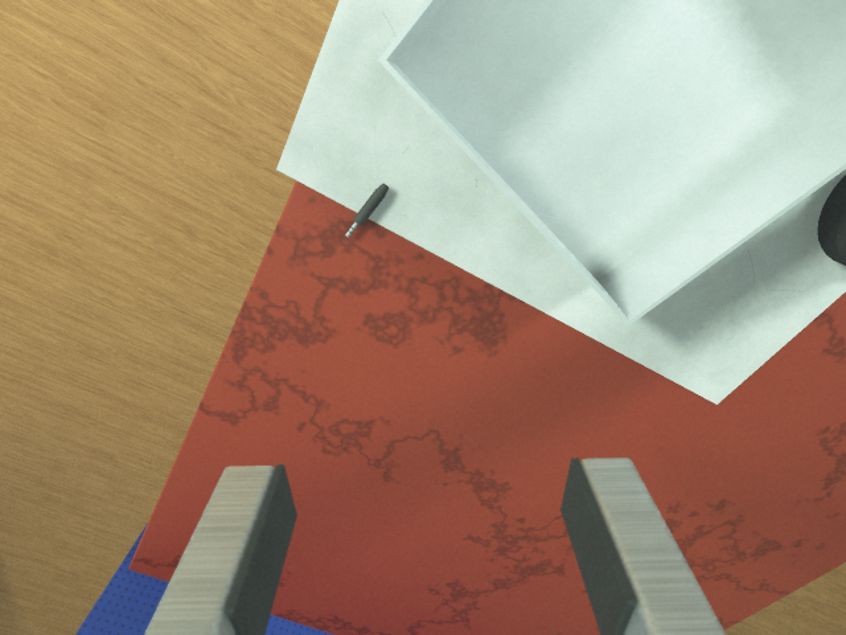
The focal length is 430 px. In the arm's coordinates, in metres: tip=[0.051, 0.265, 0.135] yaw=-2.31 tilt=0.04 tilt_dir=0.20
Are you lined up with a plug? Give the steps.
Plug: pixel (368, 208)
Going straight down, the gripper lands at: (431, 227)
Offset right in the picture ≈ -0.044 m
Offset up in the picture ≈ 0.018 m
Picture right, in the arm's axes = (cos(yaw), sin(yaw)) = (cos(-2.31), sin(-2.31)) = (-0.674, -0.739)
Picture up, in the arm's axes = (-sin(yaw), cos(yaw)) = (0.739, -0.674)
Move = offset right · picture right + offset up · picture up = -0.044 · (-0.674, -0.739) + 0.018 · (0.739, -0.674) = (0.043, 0.020) m
New position = tip + move = (0.051, 0.265) + (0.043, 0.020) = (0.094, 0.285) m
Length of the move = √(0.043² + 0.020²) = 0.047 m
Lined up (within 0.02 m)? 0.047 ≥ 0.02, so no
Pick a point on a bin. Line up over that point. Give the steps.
Bin: pixel (637, 121)
Going straight down, the gripper lands at: (431, 227)
Offset right in the picture ≈ 0.133 m
Offset up in the picture ≈ 0.069 m
Picture right, in the arm's axes = (cos(yaw), sin(yaw)) = (cos(-2.31), sin(-2.31)) = (-0.674, -0.739)
Picture up, in the arm's axes = (-sin(yaw), cos(yaw)) = (0.739, -0.674)
Move = offset right · picture right + offset up · picture up = 0.133 · (-0.674, -0.739) + 0.069 · (0.739, -0.674) = (-0.039, -0.145) m
New position = tip + move = (0.051, 0.265) + (-0.039, -0.145) = (0.012, 0.120) m
Length of the move = √((-0.039)² + (-0.145)²) = 0.150 m
Lined up before the move (within 0.02 m)? 0.150 ≥ 0.02, so no
